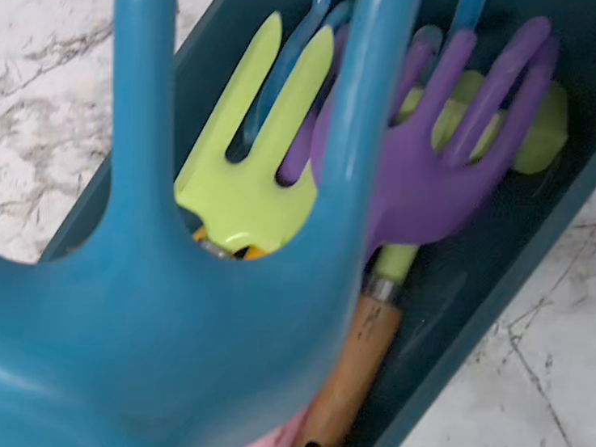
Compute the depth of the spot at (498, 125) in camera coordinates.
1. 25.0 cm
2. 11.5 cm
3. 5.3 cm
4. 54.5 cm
1.
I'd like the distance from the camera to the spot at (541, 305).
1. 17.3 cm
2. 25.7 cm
2.
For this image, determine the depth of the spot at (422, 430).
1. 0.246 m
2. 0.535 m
1.
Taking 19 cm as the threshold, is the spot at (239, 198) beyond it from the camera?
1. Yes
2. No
1.
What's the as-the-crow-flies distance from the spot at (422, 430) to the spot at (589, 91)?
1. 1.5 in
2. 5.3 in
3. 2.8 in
2.
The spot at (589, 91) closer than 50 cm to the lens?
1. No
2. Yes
2.
